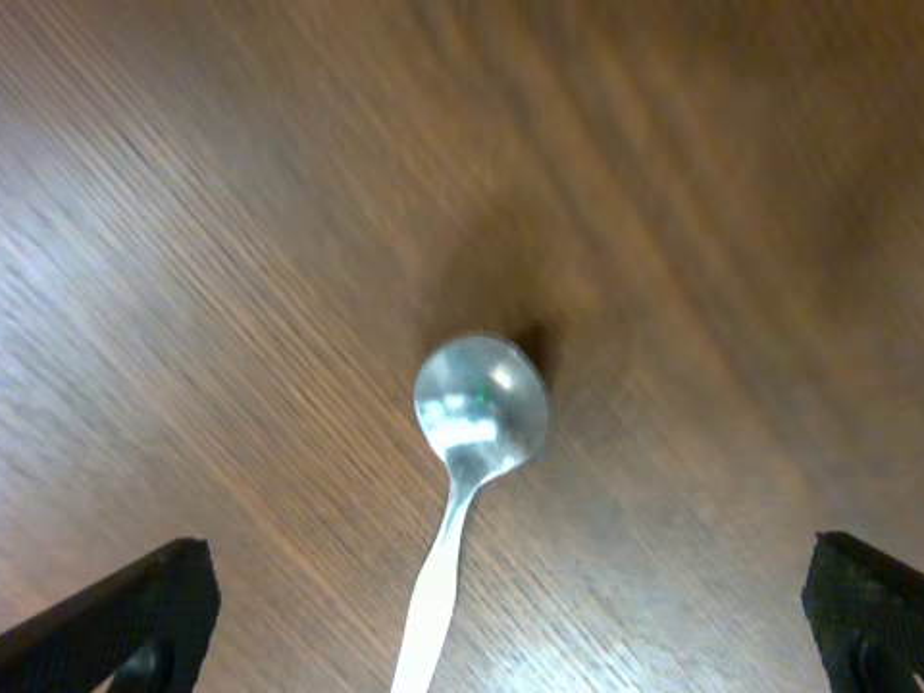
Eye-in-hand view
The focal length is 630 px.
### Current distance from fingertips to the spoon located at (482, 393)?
32 mm

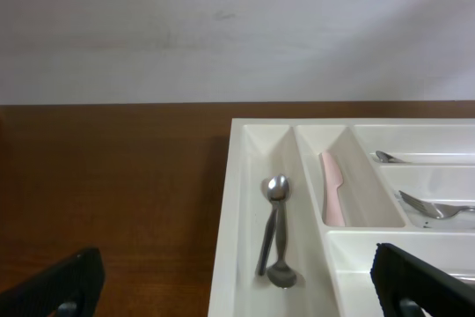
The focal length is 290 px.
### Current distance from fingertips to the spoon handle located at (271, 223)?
236 mm

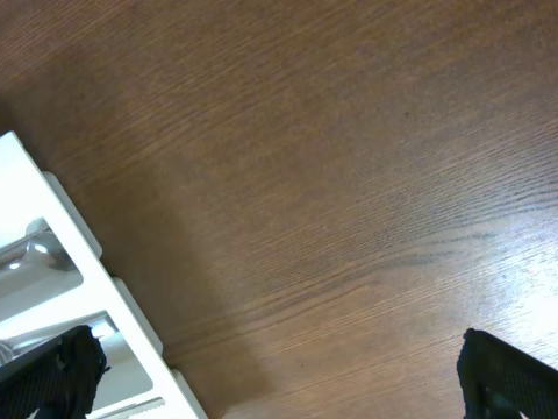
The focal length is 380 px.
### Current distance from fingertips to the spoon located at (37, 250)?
333 mm

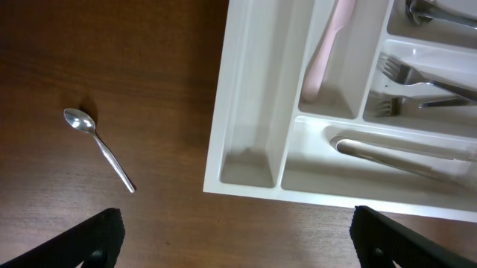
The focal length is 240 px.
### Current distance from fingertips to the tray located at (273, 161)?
233 mm

